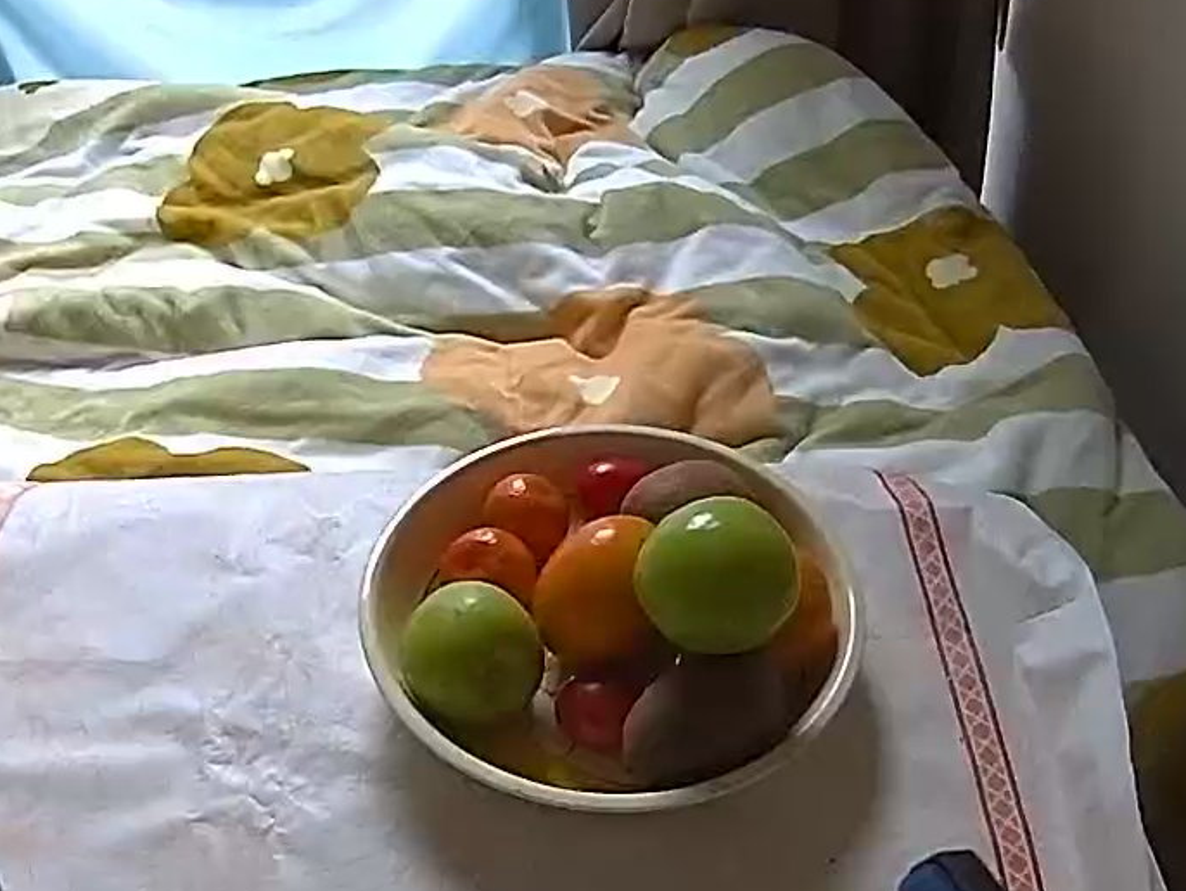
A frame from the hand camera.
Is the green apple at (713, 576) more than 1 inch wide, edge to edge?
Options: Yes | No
Yes
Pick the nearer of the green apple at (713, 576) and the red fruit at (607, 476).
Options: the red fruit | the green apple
the green apple
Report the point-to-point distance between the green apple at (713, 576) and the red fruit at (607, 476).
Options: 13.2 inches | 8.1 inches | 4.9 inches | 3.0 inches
4.9 inches
